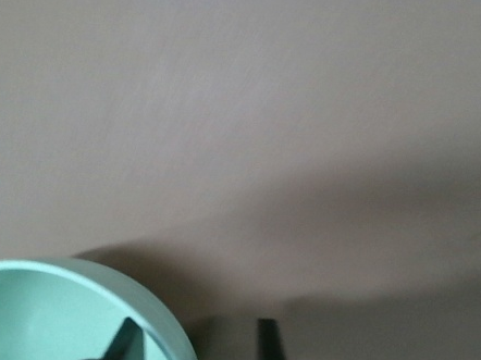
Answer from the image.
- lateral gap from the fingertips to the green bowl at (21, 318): left by 0.086 m
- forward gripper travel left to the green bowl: 0.031 m
